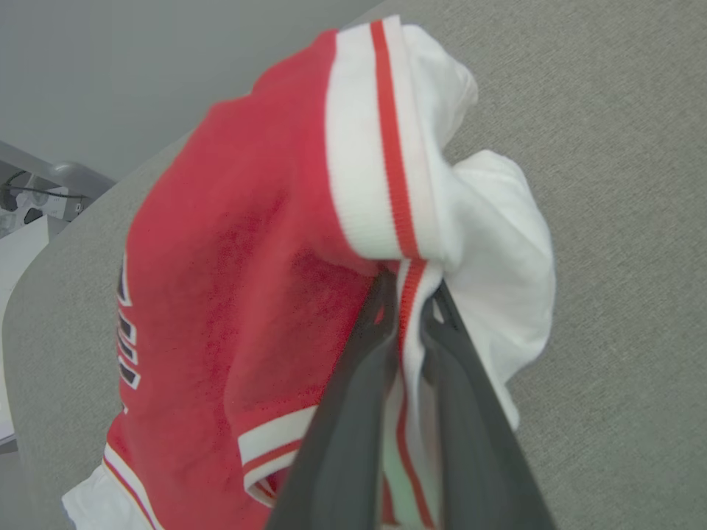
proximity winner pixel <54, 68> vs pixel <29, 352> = pixel <29, 352>
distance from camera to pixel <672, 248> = 20.0 centimeters
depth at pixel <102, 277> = 32.3 centimeters
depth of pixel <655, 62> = 22.6 centimeters
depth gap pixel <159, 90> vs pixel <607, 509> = 32.3 centimeters
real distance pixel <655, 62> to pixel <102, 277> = 46.6 centimeters
